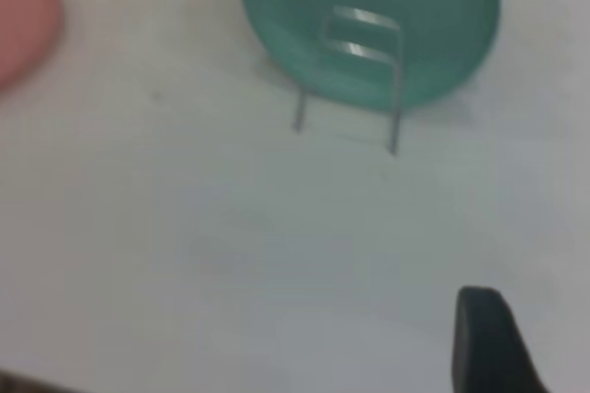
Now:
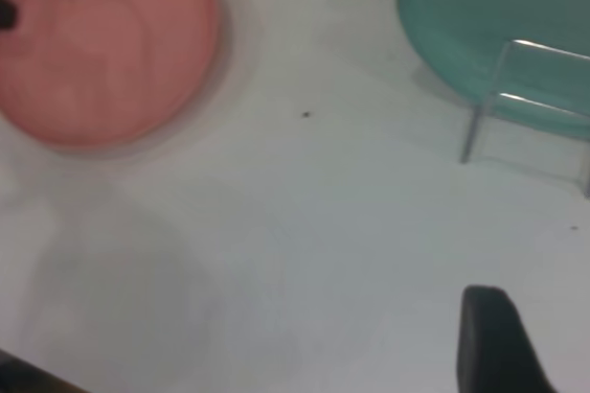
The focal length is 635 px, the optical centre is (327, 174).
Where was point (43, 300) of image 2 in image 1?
out of view
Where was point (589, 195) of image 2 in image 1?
[393, 152]
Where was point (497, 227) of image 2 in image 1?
[325, 176]
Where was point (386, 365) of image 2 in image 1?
[237, 287]
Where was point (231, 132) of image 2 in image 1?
[85, 108]
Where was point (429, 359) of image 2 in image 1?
[274, 278]
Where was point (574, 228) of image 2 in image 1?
[384, 174]
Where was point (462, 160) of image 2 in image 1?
[295, 128]
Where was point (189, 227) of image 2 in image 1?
[43, 187]
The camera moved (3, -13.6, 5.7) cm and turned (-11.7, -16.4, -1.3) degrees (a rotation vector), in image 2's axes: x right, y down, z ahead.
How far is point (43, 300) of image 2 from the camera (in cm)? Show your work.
Same point in image 1: out of view, so can't triangulate
Estimated depth ≈ 45.9 cm
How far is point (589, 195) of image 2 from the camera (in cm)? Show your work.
Same point in image 1: (393, 152)
Lens distortion: small
With the camera's turn undone = (393, 152) rotated by (11.7, 16.4, 1.3) degrees = (596, 15)
Parallax in y = 15 − 195 = -180 px
Pixels from centre = 15 − 174 = -159 px
Depth = (focal length × move down − pixels from centre × move ahead) ÷ parallax = (635 × (-13.6) − (-159) × 5.7) ÷ (-180) = (-8636 − (-906.3)) ÷ (-180) = -7729.7 ÷ (-180) = 42.9 cm
